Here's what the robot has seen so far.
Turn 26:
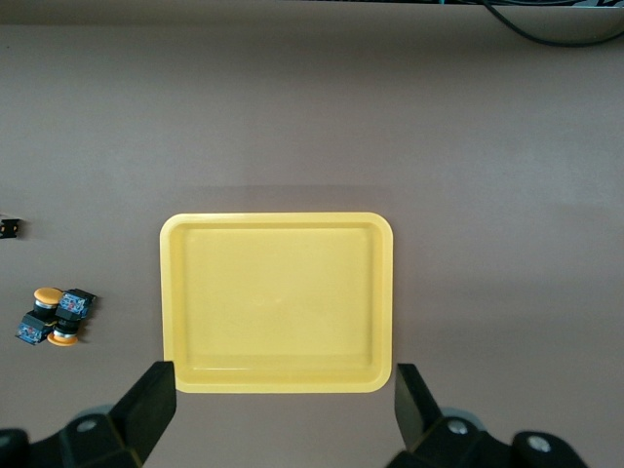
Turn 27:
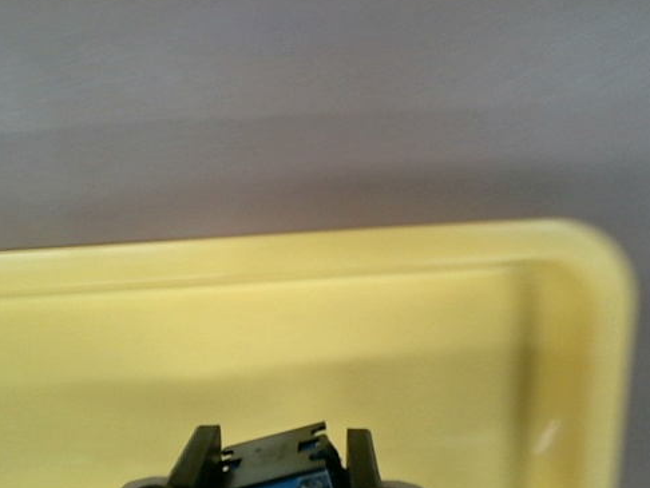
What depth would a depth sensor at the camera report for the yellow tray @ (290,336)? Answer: Approx. 217 millimetres
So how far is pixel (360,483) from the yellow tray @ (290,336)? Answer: Approx. 100 millimetres
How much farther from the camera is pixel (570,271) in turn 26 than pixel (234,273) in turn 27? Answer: 381 millimetres
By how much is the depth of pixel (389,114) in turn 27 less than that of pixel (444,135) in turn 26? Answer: 353 millimetres
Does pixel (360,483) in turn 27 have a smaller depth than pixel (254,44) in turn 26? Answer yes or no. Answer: Yes
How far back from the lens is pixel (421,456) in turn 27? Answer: Approx. 231 millimetres
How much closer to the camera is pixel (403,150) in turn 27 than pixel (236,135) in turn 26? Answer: 353 millimetres
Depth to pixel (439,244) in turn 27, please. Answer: Approx. 189 millimetres
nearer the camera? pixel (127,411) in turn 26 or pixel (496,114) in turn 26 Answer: Pixel (127,411) in turn 26
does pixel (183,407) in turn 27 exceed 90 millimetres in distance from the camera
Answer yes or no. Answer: Yes
